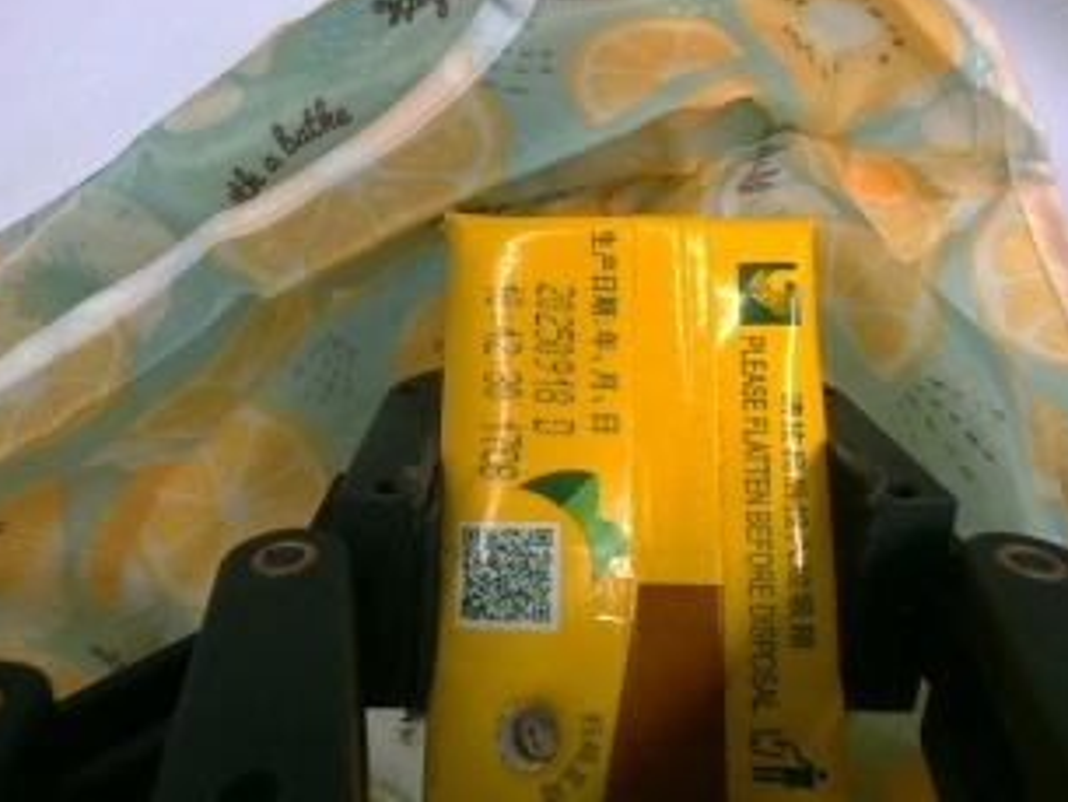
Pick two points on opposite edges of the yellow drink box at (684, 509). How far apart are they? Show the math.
True span ≈ 4.0 cm
Edges: (446, 509), (828, 509)
Span in pixels = 828 − 446 = 382 px
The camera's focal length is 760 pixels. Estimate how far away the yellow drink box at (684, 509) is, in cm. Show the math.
Depth = focal length × true span / span in pixels = 760 × 4.0 / 382 = 8.0 cm
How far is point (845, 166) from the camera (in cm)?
15.9
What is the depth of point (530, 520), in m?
0.079
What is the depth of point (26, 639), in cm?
14.4
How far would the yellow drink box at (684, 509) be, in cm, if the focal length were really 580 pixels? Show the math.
Depth = focal length × true span / span in pixels = 580 × 4.0 / 382 = 6.1 cm
